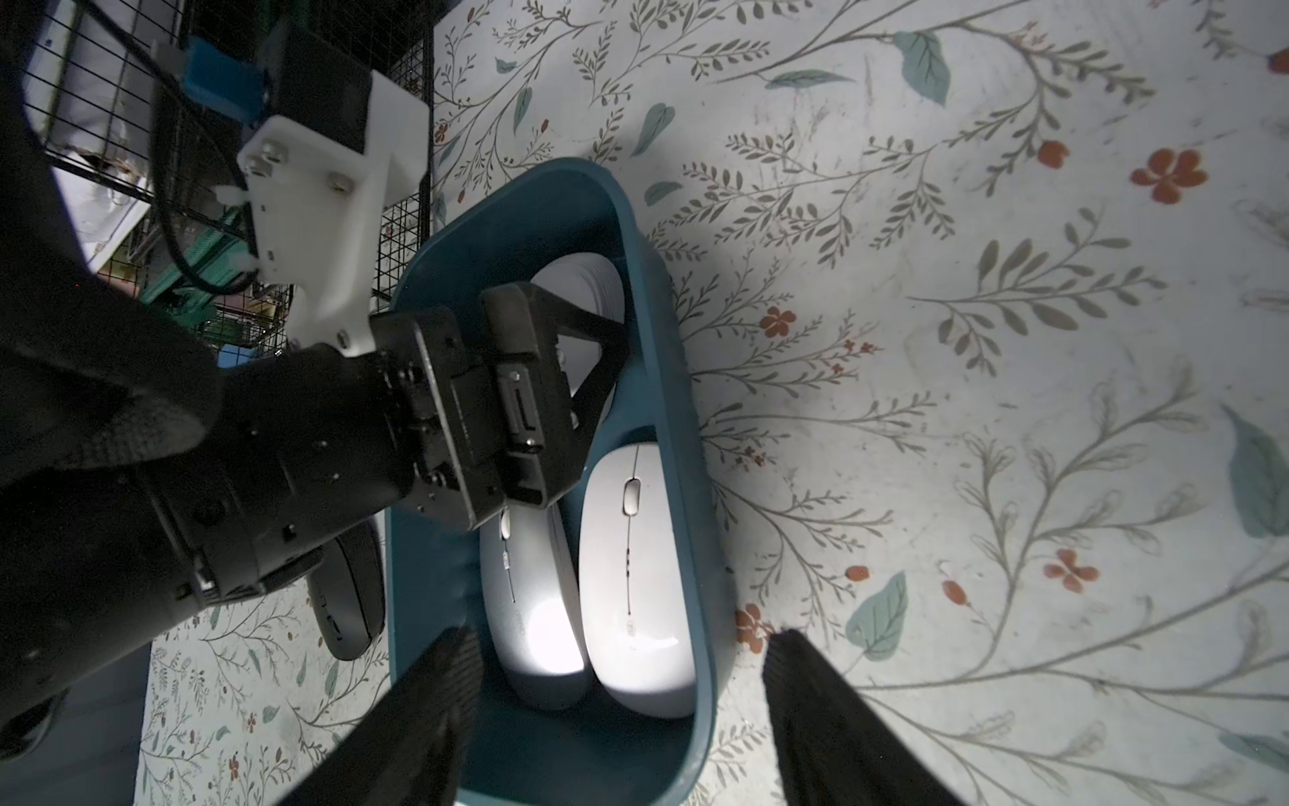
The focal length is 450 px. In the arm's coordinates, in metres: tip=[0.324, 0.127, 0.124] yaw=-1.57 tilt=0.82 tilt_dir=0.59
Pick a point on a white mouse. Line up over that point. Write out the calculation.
White mouse: pixel (628, 566)
Where the gripper would land: (768, 567)
Offset right in the picture ≈ -0.054 m
Offset up in the picture ≈ -0.001 m
Picture right, in the arm's axes = (cos(yaw), sin(yaw)) = (cos(-1.57), sin(-1.57)) = (0.001, -1.000)
Picture up, in the arm's axes = (-sin(yaw), cos(yaw)) = (1.000, 0.001)
Move = offset right × picture right + offset up × picture up = -0.054 × (0.001, -1.000) + (-0.001) × (1.000, 0.001) = (-0.001, 0.054) m
Goal = tip + move = (0.324, 0.127) + (-0.001, 0.054) = (0.323, 0.181) m
Distance to move = √((-0.001)² + 0.054²) = 0.054 m
Already lined up (within 0.02 m)? 0.054 ≥ 0.02, so no
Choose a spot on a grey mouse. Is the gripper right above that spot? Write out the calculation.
Grey mouse: pixel (526, 561)
Where the gripper would land: (768, 567)
Offset right in the picture ≈ -0.117 m
Offset up in the picture ≈ -0.004 m
Picture right, in the arm's axes = (cos(yaw), sin(yaw)) = (cos(-1.57), sin(-1.57)) = (0.001, -1.000)
Picture up, in the arm's axes = (-sin(yaw), cos(yaw)) = (1.000, 0.001)
Move = offset right × picture right + offset up × picture up = -0.117 × (0.001, -1.000) + (-0.004) × (1.000, 0.001) = (-0.004, 0.117) m
Goal = tip + move = (0.324, 0.127) + (-0.004, 0.117) = (0.320, 0.244) m
Distance to move = √((-0.004)² + 0.117²) = 0.117 m
Lined up (within 0.02 m)? 0.117 ≥ 0.02, so no
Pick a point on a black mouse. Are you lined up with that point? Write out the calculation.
Black mouse: pixel (346, 583)
Where the gripper would land: (768, 567)
Offset right in the picture ≈ -0.281 m
Offset up in the picture ≈ -0.031 m
Picture right, in the arm's axes = (cos(yaw), sin(yaw)) = (cos(-1.57), sin(-1.57)) = (0.001, -1.000)
Picture up, in the arm's axes = (-sin(yaw), cos(yaw)) = (1.000, 0.001)
Move = offset right × picture right + offset up × picture up = -0.281 × (0.001, -1.000) + (-0.031) × (1.000, 0.001) = (-0.031, 0.281) m
Goal = tip + move = (0.324, 0.127) + (-0.031, 0.281) = (0.293, 0.408) m
Distance to move = √((-0.031)² + 0.281²) = 0.283 m
Lined up (within 0.02 m)? 0.283 ≥ 0.02, so no
